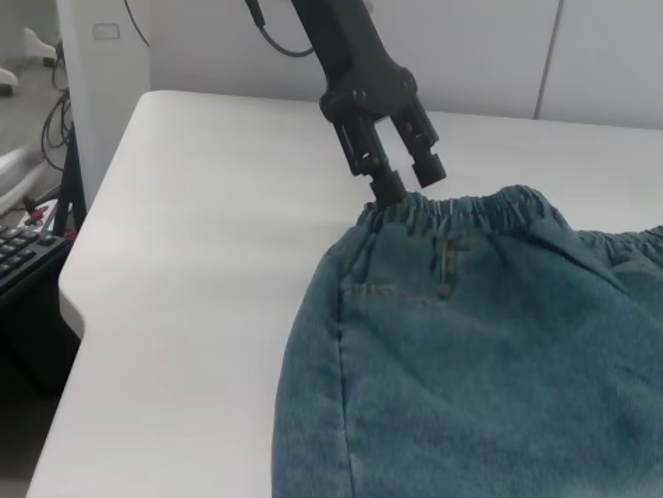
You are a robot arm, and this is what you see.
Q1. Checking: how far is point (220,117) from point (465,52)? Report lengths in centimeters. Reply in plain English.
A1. Between point (220,117) and point (465,52), the distance is 24.3 centimeters.

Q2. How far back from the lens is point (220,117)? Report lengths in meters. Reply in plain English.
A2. Point (220,117) appears at a camera distance of 0.765 meters.

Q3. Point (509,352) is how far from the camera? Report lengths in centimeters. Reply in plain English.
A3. The range from the camera to point (509,352) is 45.3 centimeters.

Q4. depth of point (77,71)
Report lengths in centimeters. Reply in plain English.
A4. From the viewpoint of this photo, point (77,71) is 149.0 centimeters away.

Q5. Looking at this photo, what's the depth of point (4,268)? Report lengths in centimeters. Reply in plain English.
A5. Point (4,268) has a depth from the camera of 73.7 centimeters.

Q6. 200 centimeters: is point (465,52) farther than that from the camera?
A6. no

